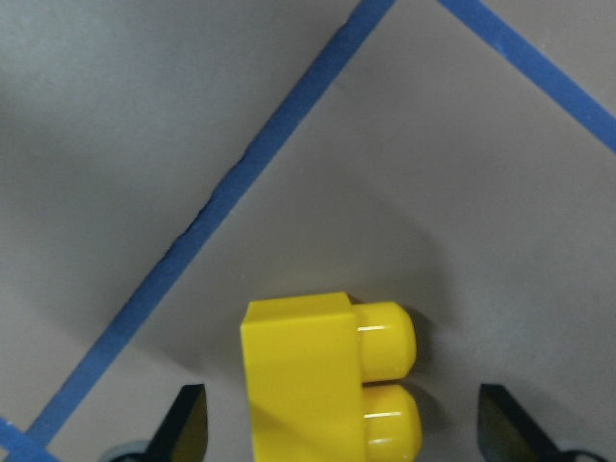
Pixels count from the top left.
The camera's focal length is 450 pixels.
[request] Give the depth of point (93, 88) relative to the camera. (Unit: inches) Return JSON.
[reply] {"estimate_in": 6.5}
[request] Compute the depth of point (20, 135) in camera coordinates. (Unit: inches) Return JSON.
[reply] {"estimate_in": 6.6}
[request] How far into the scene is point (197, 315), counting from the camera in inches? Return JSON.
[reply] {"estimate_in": 6.8}
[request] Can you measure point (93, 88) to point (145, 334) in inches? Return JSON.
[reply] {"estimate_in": 3.8}
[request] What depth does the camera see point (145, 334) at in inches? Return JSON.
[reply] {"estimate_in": 6.8}
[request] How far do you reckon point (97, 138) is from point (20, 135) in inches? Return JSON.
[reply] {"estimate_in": 1.1}
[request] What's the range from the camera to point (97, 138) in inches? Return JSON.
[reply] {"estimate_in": 6.6}
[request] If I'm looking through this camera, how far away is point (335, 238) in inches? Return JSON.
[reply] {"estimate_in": 6.8}
